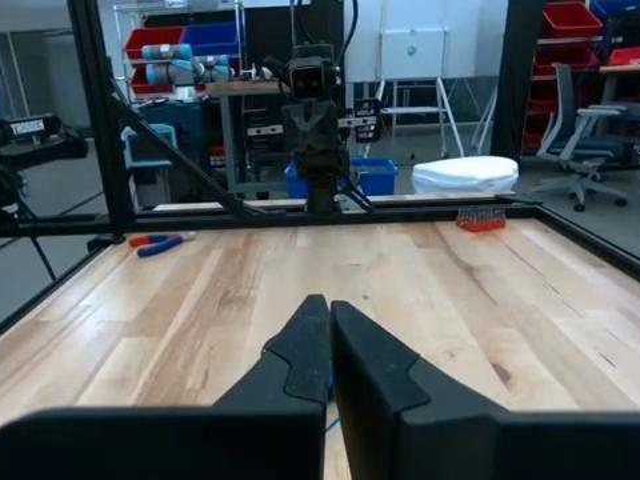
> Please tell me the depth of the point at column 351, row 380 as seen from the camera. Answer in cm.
8.2 cm
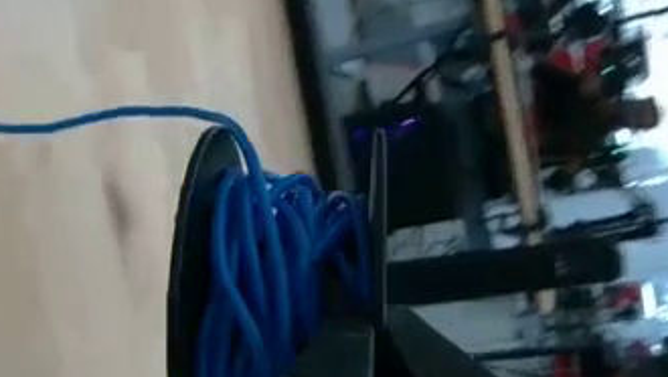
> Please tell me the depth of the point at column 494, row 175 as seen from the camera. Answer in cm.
260.7 cm
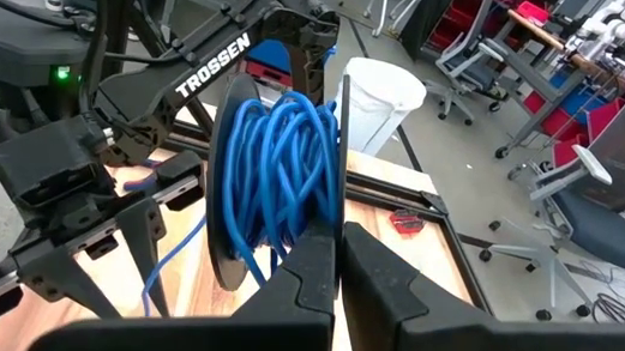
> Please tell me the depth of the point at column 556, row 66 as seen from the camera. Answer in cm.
329.0 cm
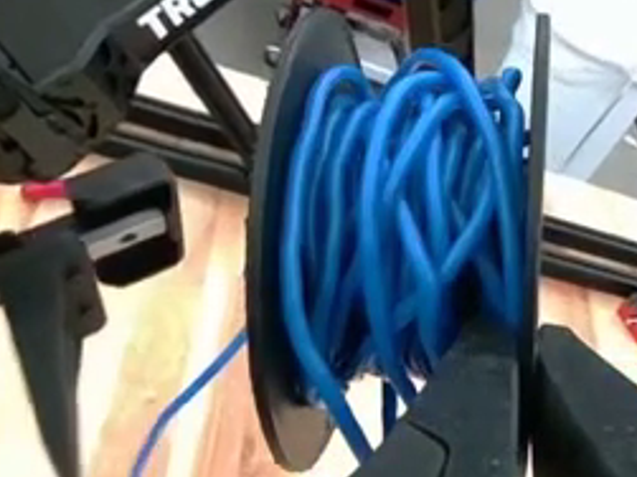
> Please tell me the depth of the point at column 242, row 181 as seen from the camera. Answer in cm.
72.6 cm
